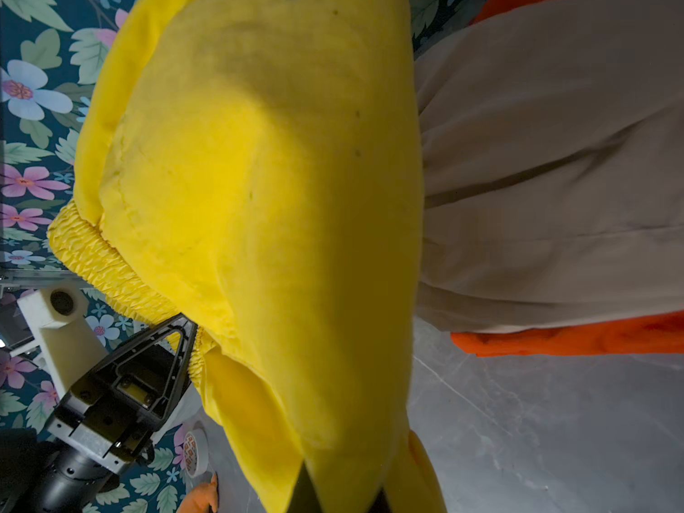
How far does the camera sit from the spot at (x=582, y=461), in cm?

about 24.4 cm

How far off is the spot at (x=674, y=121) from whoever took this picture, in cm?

about 17.3 cm

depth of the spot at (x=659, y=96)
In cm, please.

about 17.2 cm

